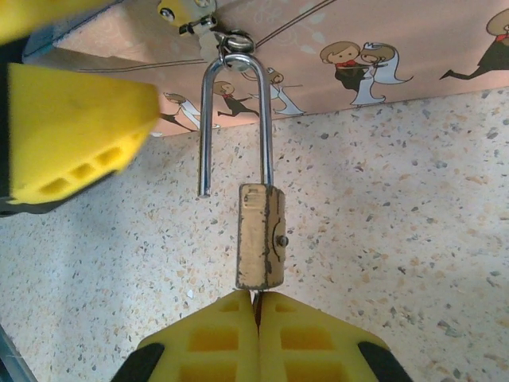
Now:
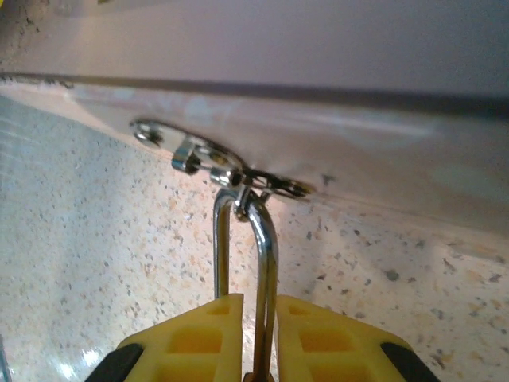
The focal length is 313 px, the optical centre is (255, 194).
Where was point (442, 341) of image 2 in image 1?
[359, 157]
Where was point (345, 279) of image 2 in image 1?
[297, 151]
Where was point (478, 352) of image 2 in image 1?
[378, 152]
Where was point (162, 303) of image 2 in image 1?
[167, 230]
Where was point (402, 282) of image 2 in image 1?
[330, 137]
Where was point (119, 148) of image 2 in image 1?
hidden
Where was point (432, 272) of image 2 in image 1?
[346, 124]
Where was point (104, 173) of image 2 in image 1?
hidden
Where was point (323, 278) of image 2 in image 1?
[282, 157]
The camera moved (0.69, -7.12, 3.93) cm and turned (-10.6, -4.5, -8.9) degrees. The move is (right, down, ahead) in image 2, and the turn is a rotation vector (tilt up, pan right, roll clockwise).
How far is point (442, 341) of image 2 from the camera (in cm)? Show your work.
In image 1: (359, 157)
Lens distortion: small
Corrected for the turn = (359, 157) rotated by (10.6, 4.5, 8.9) degrees = (401, 114)
Shift in y = 114 - 341 = -227 px
Pixels from centre = 114 - 194 = -80 px
Depth = (focal length * move down - pixels from centre * move ahead) / shift = (313 * (-7.12) - (-80) * 3.93) / (-227) = (-2228.56 - (-314.4)) / (-227) = -1914.16 / (-227) = 8.4 cm
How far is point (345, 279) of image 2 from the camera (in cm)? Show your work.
In image 1: (297, 151)
Lens distortion: small
Corrected for the turn = (297, 151) rotated by (10.6, 4.5, 8.9) degrees = (336, 98)
Shift in y = 98 - 279 = -181 px
Pixels from centre = 98 - 194 = -96 px
Depth = (focal length * move down - pixels from centre * move ahead) / shift = (313 * (-7.12) - (-96) * 3.93) / (-181) = (-2228.56 - (-377.28)) / (-181) = -1851.28 / (-181) = 10.2 cm
